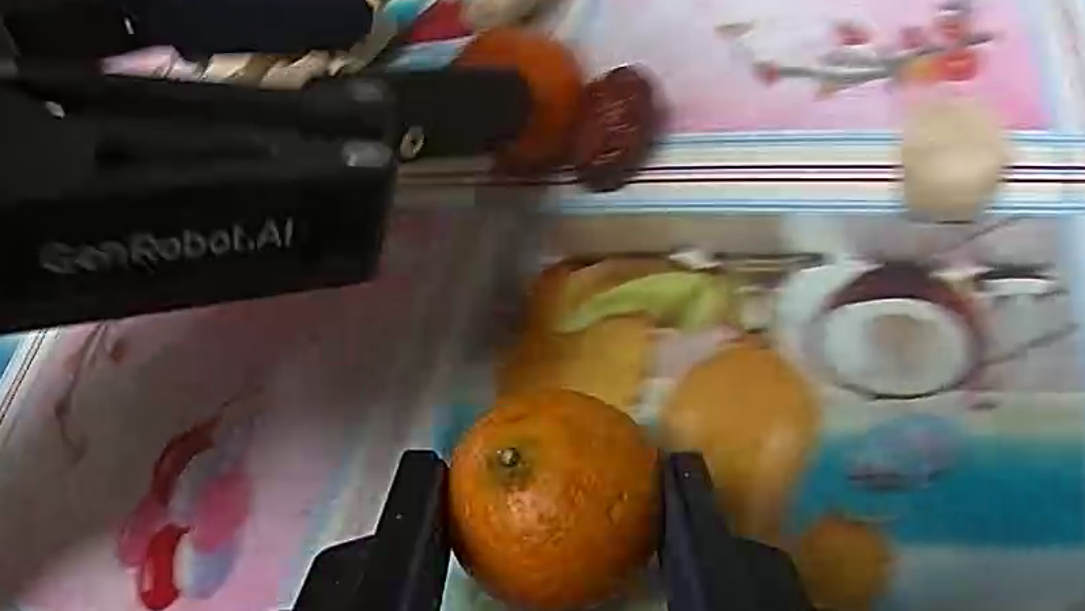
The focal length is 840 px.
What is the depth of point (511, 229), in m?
0.193
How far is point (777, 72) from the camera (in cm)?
19.8
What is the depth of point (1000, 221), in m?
0.153
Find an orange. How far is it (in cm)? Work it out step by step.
Location: (558, 476)
Edge pixels: (450, 500), (658, 500)
Apparent size = 658 - 450 = 208 px
Real size: about 2.7 cm
Depth = focal length * real size / apparent size = 840 * 2.7 / 208 = 10.9 cm
